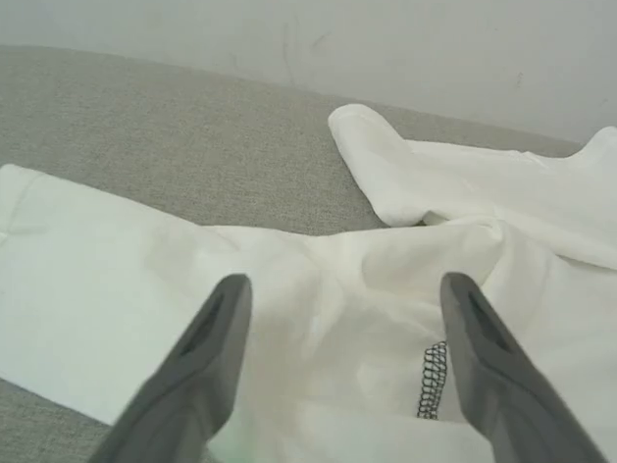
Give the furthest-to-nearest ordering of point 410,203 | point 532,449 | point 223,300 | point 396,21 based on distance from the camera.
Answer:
point 396,21
point 410,203
point 223,300
point 532,449

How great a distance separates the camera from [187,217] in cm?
25.1

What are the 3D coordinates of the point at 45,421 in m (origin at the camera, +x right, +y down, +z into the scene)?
(-0.089, 0.064, 0.173)

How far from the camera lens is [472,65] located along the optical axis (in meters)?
0.525

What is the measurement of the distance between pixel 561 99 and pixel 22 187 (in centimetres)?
54.2

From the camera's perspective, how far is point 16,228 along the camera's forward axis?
0.217m

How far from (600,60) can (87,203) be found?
535 millimetres

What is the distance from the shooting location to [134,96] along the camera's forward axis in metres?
0.357

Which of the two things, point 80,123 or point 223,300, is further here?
point 80,123

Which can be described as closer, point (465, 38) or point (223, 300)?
point (223, 300)

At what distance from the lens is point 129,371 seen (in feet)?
0.590

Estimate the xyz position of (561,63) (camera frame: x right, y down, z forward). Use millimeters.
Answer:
(282, -189, 507)

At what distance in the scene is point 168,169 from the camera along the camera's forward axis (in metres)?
0.283

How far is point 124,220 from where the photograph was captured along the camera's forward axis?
21.6cm

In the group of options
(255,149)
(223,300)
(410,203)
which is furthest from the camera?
(255,149)

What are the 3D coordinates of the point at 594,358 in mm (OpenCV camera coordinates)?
(124, 56, 198)

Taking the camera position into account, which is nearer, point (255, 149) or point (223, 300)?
point (223, 300)

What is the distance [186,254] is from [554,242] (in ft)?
0.609

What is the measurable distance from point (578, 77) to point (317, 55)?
0.984ft

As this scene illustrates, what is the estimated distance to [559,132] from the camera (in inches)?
22.15

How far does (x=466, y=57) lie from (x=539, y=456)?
530 millimetres

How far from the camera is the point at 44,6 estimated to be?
0.549 metres

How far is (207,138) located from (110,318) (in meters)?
0.154
